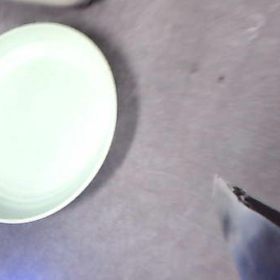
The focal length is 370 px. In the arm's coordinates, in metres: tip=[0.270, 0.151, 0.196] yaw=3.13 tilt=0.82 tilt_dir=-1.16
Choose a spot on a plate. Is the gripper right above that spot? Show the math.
Plate: pixel (30, 123)
Spot straight below the gripper: (179, 230)
Gap right in the image ≈ -0.142 m
Gap up in the image ≈ 0.106 m
Image right, in the arm's axes = (cos(yaw), sin(yaw)) = (cos(3.13), sin(3.13)) = (-1.000, 0.012)
Image up, in the arm's axes = (-sin(yaw), cos(yaw)) = (-0.012, -1.000)
Move = gap right · image right + gap up · image up = -0.142 · (-1.000, 0.012) + 0.106 · (-0.012, -1.000) = (0.141, -0.108) m
New position = tip + move = (0.270, 0.151) + (0.141, -0.108) = (0.411, 0.043) m
Length of the move = √(0.141² + (-0.108)²) = 0.178 m
Lined up (within 0.02 m)? 0.178 ≥ 0.02, so no
